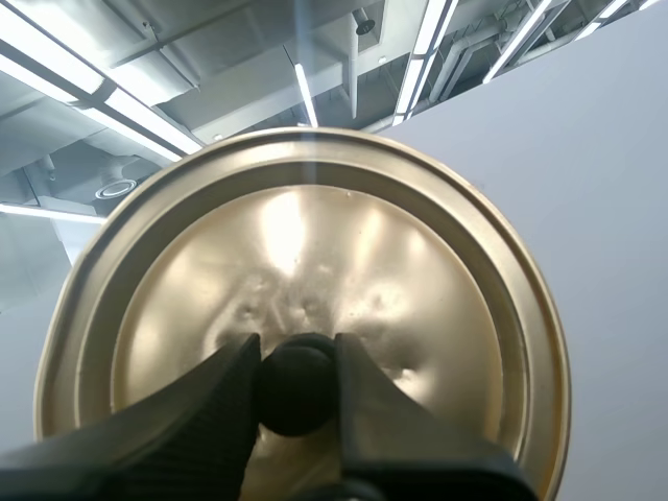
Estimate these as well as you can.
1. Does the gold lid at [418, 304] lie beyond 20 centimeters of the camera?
no
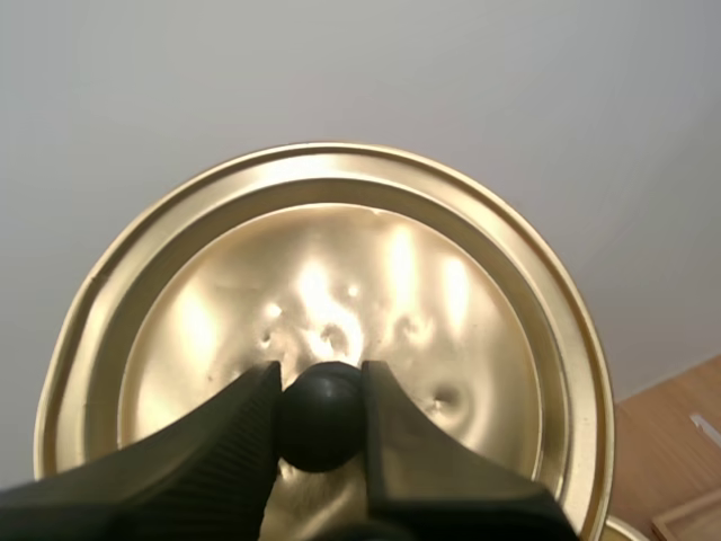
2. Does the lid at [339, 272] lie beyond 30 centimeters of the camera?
no
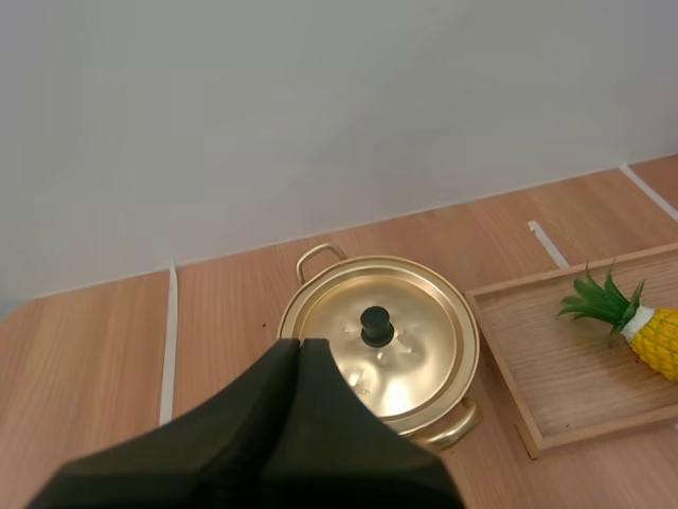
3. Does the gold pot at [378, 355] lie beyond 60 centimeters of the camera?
no
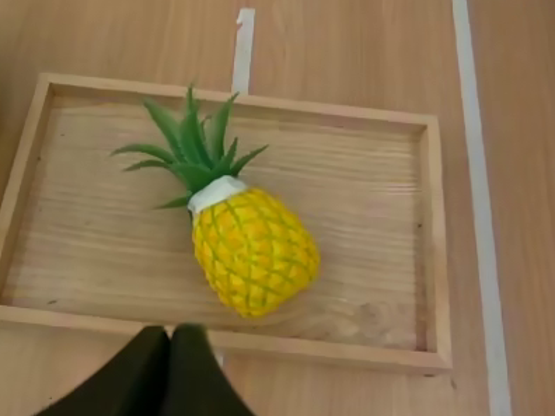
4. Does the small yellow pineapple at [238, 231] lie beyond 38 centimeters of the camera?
no
